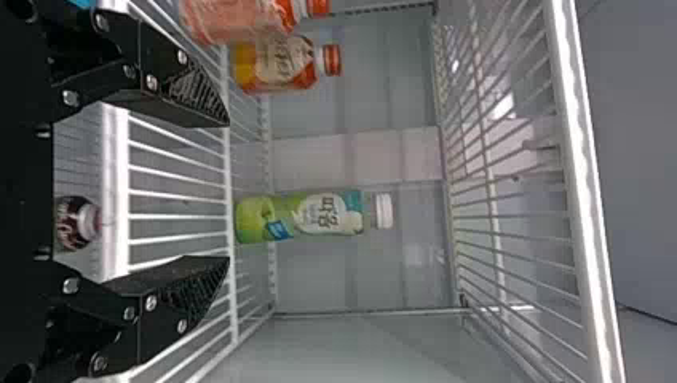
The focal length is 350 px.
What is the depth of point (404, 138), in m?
0.54
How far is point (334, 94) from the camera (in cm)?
56.6
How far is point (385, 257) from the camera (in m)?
0.55
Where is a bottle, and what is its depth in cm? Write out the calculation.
Position in the image: (278, 63)
Edges: (232, 67), (340, 57)
Apparent size = sqrt((340 - 232)^2 + (67 - 57)^2) = 108 px
Real size: about 13.0 cm
Distance = focal length * real size / apparent size = 350 * 13.0 / 108 = 42.1 cm
